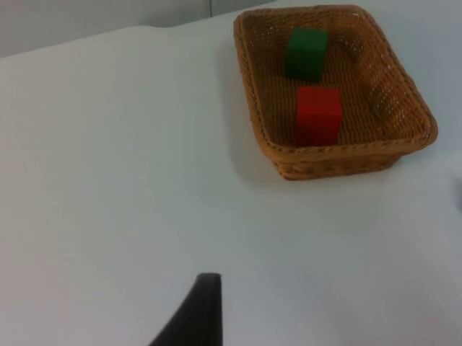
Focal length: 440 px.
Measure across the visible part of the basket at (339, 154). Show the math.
Actual span ≈ 20.0 cm
Edges: (247, 104), (405, 71)
Apparent span = √((405 − 247)² + (104 − 71)²) = 161 px
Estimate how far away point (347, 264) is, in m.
0.442
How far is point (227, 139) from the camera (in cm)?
55.6
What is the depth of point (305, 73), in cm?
60.5
